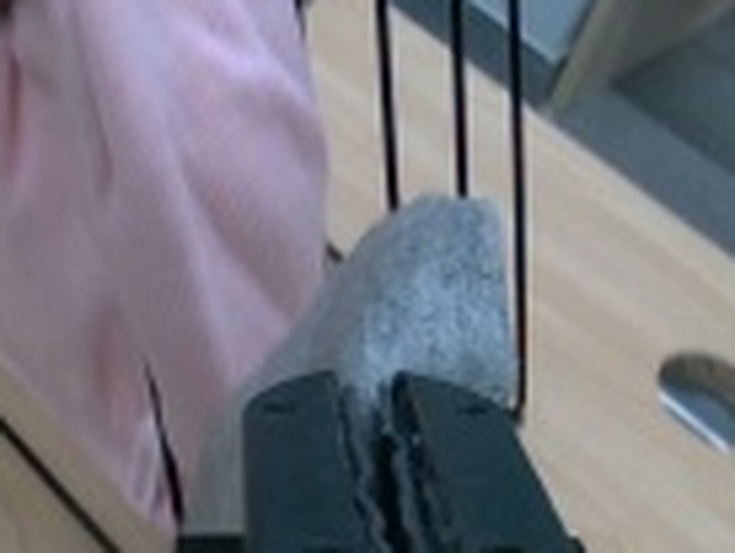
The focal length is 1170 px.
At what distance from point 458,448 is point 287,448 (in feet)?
0.046

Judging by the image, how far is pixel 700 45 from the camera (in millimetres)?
1917

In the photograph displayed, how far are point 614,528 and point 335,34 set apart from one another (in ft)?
0.937

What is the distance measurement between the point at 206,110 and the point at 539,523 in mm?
174

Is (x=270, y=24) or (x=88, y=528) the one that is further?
(x=88, y=528)

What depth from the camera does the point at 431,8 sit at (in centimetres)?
172.9

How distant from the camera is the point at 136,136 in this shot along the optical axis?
0.759 ft

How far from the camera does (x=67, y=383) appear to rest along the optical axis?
31.6 centimetres

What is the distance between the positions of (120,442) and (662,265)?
29.1cm

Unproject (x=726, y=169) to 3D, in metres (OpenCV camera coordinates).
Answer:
(0.494, -0.144, 1.688)

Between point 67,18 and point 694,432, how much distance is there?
1.037 ft

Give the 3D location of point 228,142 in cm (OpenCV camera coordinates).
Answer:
(-3.0, -2.8, 24.8)

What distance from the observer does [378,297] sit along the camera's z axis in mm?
142

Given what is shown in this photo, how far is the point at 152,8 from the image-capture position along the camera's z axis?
0.231 metres

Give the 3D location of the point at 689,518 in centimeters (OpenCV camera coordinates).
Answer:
(11.5, 8.8, 42.4)

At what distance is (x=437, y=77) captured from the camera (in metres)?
0.577

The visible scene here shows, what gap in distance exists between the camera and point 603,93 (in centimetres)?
174.4

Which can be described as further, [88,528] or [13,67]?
[88,528]

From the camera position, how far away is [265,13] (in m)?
0.255

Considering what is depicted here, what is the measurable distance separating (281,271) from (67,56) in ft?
0.227
